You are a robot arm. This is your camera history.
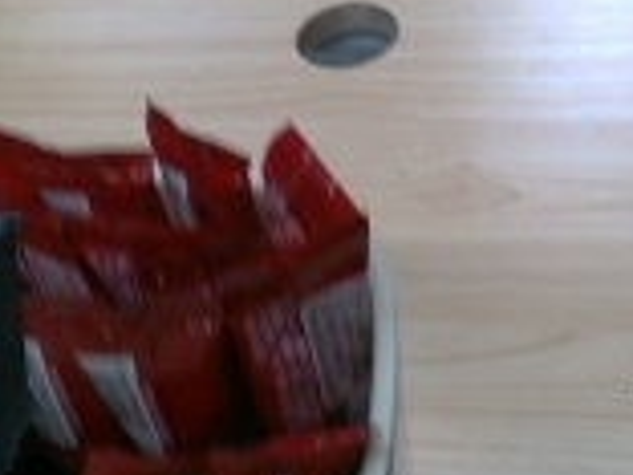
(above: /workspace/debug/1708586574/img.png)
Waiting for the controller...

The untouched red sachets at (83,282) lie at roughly 15.6 cm from the camera.
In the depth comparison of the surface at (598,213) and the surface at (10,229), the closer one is the surface at (10,229).
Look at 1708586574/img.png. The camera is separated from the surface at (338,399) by 15.4 cm.
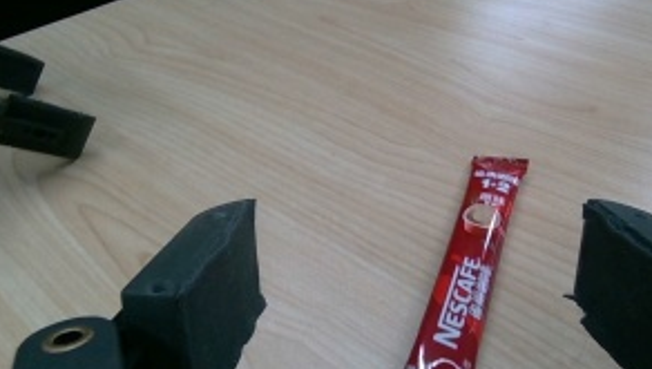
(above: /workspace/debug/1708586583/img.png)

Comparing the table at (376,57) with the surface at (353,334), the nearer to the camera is the surface at (353,334).
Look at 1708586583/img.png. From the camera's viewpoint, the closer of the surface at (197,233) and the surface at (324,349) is the surface at (197,233).
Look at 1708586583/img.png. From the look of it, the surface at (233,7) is 40.9 cm from the camera.
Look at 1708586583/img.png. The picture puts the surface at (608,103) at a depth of 27.4 cm.
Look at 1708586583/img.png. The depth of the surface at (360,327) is 18.0 cm.
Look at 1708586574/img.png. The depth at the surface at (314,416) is 15.5 cm.
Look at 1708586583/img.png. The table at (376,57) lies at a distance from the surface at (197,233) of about 27.1 cm.
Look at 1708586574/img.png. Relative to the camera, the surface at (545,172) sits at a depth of 34.9 cm.
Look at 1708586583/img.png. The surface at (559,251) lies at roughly 19.8 cm from the camera.
